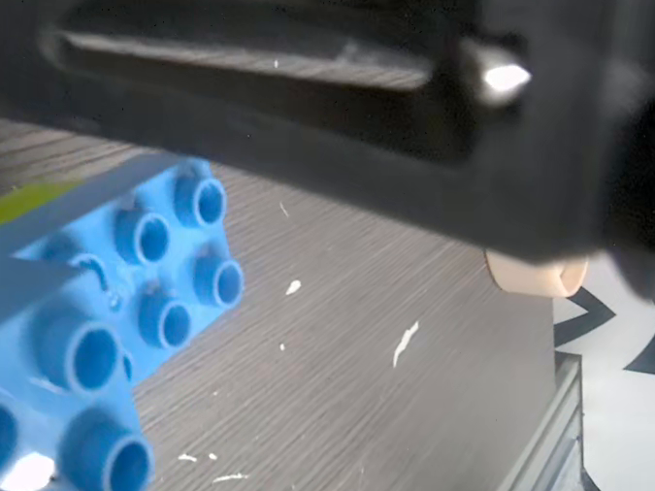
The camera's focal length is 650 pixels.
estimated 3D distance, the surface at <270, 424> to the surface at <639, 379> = 50.6 cm.
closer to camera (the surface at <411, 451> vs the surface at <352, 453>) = The surface at <352, 453>.
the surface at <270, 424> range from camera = 25.3 cm.
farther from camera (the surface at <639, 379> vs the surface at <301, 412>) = The surface at <639, 379>.
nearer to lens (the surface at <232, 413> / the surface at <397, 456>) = The surface at <232, 413>.
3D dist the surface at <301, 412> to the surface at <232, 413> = 4.8 cm.
